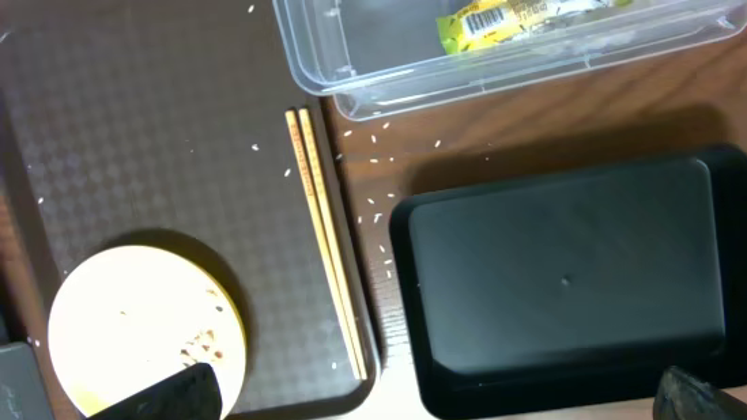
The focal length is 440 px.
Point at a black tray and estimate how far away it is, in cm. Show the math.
Location: (581, 284)
Opposite edges: (567, 173), (604, 402)
Apparent size = √((604 - 567)² + (402 - 173)²) = 232 px
Real size ≈ 19.1 cm
Depth = focal length × real size / apparent size = 440 × 19.1 / 232 = 36.2 cm
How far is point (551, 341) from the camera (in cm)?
37.9
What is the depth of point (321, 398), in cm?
40.5
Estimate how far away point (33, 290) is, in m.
0.413
